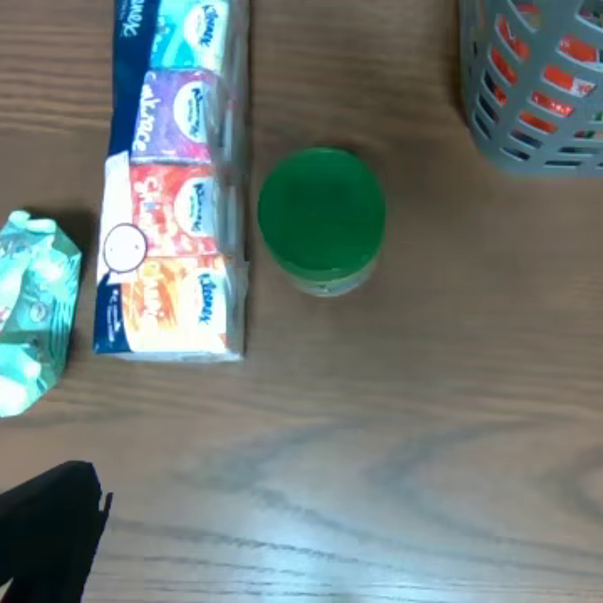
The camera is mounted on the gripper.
The side of the image the round green-lidded jar must move toward to reach the small pale green packet is the left.
Sliding the small pale green packet over to the round green-lidded jar would move it in the image in this vertical direction: up.
